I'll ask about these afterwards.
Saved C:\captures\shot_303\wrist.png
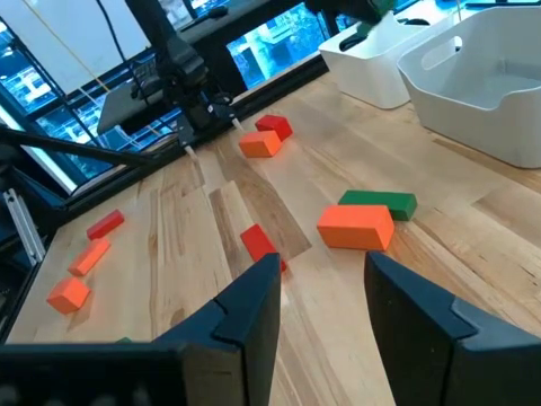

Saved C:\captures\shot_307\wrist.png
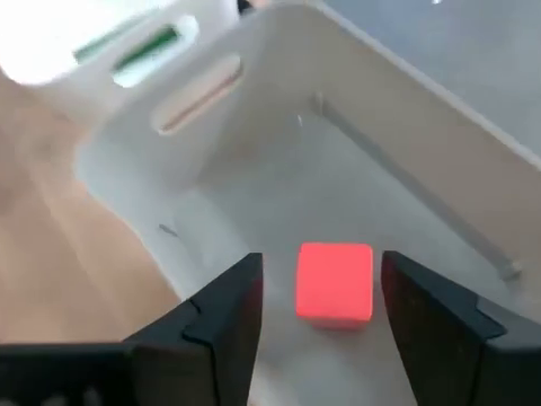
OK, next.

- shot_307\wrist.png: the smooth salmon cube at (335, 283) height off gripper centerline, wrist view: Down 24 mm.
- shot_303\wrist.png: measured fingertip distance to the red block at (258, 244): 279 mm.
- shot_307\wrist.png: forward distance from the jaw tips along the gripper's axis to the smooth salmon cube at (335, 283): 29 mm.
